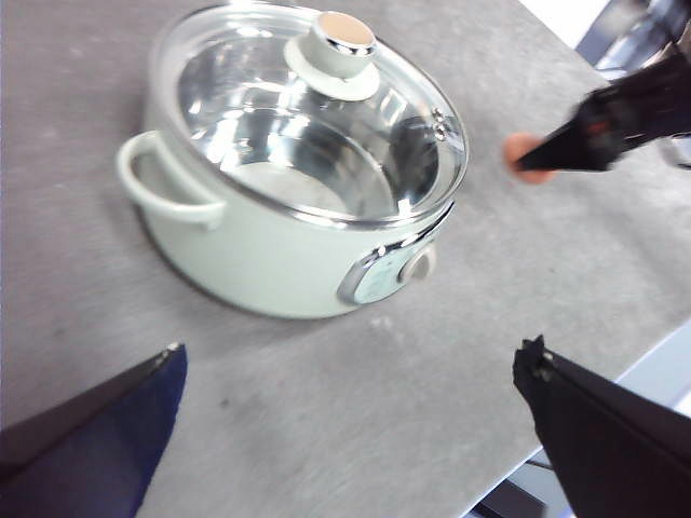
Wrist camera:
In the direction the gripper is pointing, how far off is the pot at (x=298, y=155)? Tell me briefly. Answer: The along-axis distance from the fingertips to the pot at (x=298, y=155) works out to 15.0 inches.
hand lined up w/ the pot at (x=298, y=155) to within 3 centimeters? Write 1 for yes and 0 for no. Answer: 0
